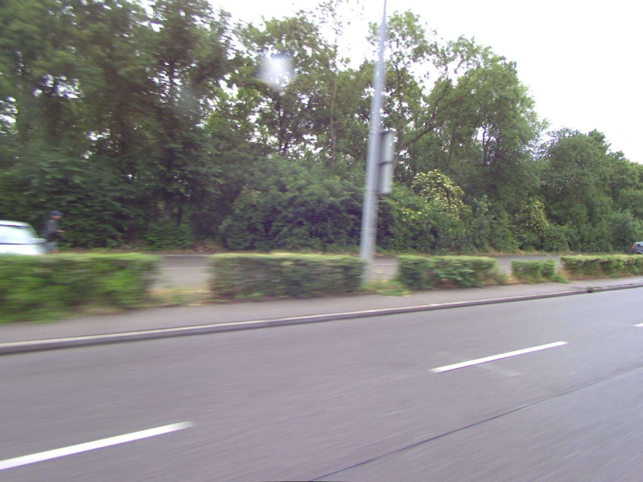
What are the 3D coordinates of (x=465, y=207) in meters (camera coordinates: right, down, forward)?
(12.33, -2.73, 34.48)

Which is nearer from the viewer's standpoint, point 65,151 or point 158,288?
point 158,288

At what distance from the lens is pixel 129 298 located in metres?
7.04

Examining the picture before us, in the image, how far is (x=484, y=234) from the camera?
38184 mm

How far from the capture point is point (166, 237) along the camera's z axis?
79.7 feet

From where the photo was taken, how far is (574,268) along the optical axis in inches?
678

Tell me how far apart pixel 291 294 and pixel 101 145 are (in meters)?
21.1

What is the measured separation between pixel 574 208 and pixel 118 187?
4939cm

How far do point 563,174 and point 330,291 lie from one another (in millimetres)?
49243

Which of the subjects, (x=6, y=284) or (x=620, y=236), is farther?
(x=620, y=236)

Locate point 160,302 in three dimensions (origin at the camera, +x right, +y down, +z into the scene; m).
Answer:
(-3.08, 1.13, 7.44)

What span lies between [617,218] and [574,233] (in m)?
6.47

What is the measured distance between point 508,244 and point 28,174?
3799 cm

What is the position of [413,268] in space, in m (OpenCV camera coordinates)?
(2.57, 0.76, 11.18)

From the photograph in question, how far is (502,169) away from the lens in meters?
41.2

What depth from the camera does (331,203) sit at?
80.7ft

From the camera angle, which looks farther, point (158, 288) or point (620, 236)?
point (620, 236)

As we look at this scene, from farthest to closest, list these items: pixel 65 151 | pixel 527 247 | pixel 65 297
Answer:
pixel 527 247, pixel 65 151, pixel 65 297

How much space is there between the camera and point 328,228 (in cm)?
2494

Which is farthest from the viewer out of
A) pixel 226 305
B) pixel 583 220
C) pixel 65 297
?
pixel 583 220

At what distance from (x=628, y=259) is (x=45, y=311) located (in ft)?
81.3

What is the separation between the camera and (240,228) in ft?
85.8

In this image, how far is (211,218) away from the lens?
29547 mm
